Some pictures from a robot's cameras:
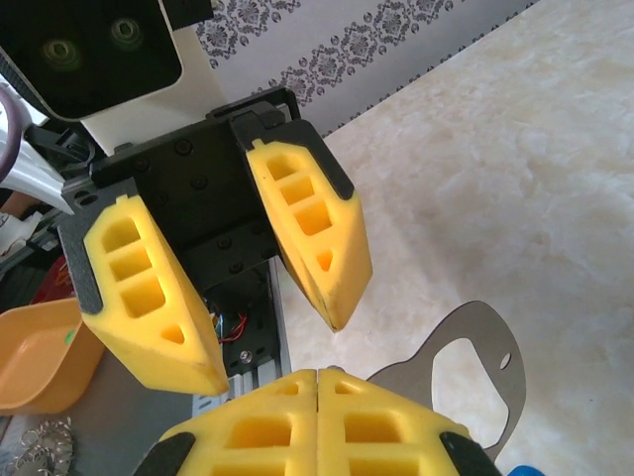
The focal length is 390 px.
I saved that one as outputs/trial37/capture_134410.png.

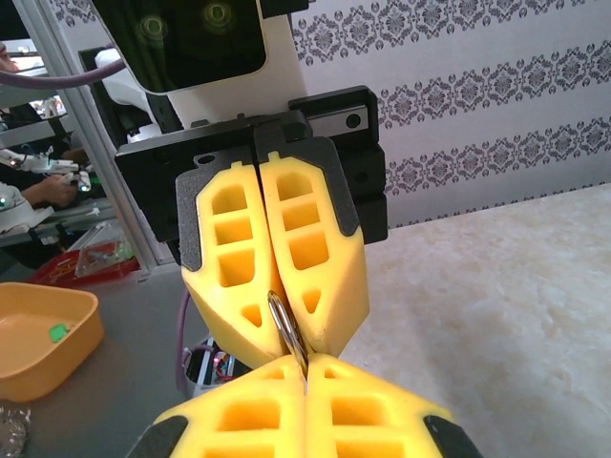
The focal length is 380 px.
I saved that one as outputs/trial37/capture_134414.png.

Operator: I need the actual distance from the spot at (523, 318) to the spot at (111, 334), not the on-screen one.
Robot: 22.9 inches
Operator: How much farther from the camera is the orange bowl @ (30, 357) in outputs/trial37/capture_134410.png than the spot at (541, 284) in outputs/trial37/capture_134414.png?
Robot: 6.7 inches
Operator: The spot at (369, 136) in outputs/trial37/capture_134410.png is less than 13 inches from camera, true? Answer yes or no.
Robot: No
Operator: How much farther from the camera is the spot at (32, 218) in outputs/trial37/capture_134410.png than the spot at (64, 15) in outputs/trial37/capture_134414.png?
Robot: 23.8 inches
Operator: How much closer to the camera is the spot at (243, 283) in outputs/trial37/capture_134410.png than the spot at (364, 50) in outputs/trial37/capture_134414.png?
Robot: 6.8 inches
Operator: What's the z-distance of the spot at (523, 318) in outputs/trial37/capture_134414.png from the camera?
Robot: 17.4 inches
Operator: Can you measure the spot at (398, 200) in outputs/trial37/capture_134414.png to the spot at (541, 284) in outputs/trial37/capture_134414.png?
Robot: 12.5 inches
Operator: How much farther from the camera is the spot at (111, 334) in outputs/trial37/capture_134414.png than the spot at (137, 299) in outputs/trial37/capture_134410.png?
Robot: 18.7 inches
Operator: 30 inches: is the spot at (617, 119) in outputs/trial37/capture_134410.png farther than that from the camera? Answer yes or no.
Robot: No
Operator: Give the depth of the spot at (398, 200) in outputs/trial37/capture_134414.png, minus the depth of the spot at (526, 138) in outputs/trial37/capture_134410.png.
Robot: 13.0 inches
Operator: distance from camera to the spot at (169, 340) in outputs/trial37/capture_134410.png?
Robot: 3.9 inches
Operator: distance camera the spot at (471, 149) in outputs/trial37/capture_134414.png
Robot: 27.9 inches
